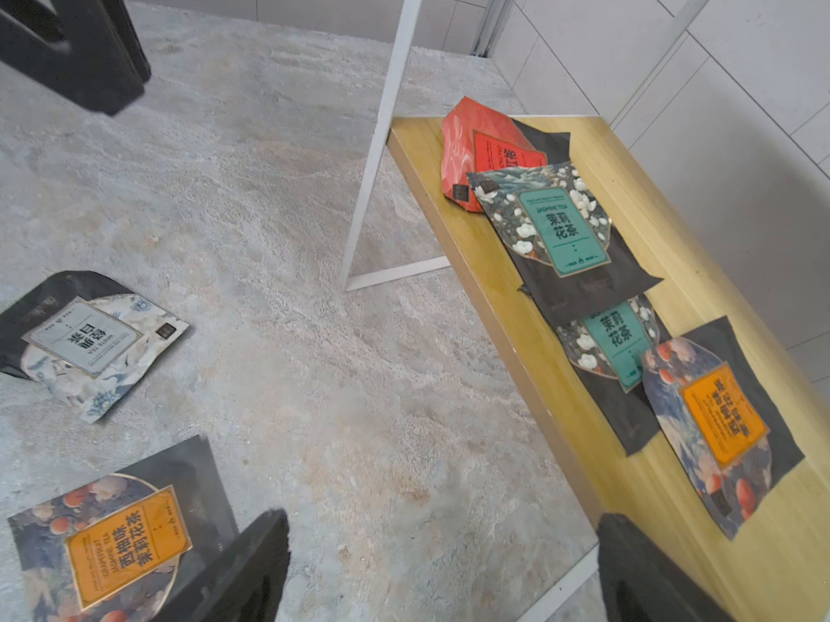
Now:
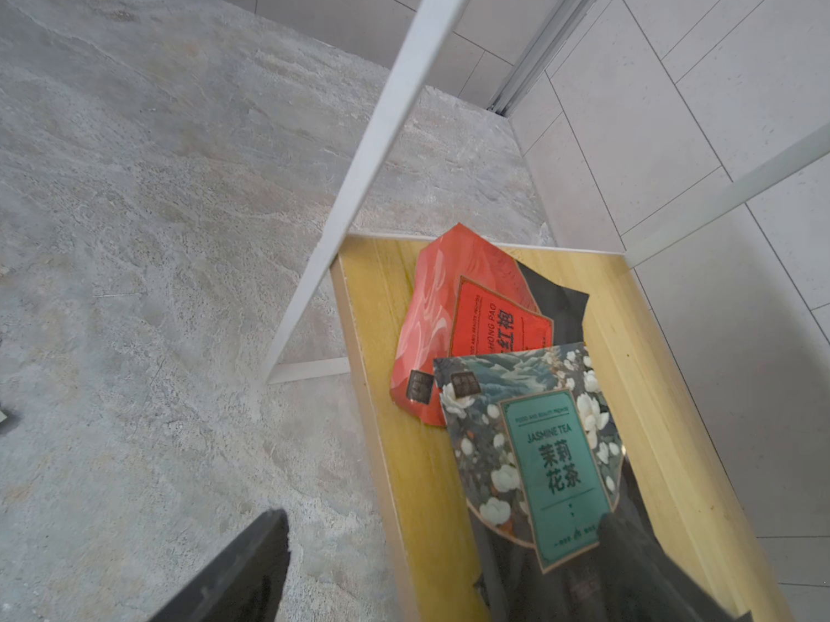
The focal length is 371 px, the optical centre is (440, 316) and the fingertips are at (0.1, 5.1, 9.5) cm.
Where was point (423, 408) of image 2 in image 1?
[466, 203]
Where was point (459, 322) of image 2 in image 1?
[478, 156]
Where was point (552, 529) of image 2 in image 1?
[562, 257]
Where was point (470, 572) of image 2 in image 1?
[515, 283]
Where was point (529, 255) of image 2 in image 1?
[521, 118]
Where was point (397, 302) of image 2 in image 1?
[434, 152]
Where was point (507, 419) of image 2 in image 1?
[521, 200]
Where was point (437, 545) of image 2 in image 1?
[492, 271]
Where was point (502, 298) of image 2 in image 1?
[505, 142]
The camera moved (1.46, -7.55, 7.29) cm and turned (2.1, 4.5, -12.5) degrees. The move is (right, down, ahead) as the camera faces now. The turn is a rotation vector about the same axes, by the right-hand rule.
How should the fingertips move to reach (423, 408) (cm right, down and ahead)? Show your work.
Same point in image 1: (466, 203)
Lens distortion: small, but non-square pixels can throw off triangulation
Depth ~ 12.7 cm
Right of the camera ~ -0.6 cm
Down from the camera ~ 2.9 cm
Offset = (right, down, depth) - fingertips = (-0.6, 2.9, 12.7) - (0.1, 5.1, 9.5) = (-0.7, -2.2, 3.2) cm
Between the fingers? no
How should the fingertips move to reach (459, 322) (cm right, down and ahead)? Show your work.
Same point in image 1: (478, 156)
Lens distortion: small, but non-square pixels can throw off triangulation
Depth ~ 14.4 cm
Right of the camera = (x - centre x) * depth / focal length = (459 - 440) * 14.4 / 371 = 0.7 cm
Down from the camera = (y - centre y) * depth / focal length = (322 - 316) * 14.4 / 371 = 0.2 cm
Offset = (right, down, depth) - fingertips = (0.7, 0.2, 14.4) - (0.1, 5.1, 9.5) = (0.6, -4.9, 4.9) cm
Between the fingers? no
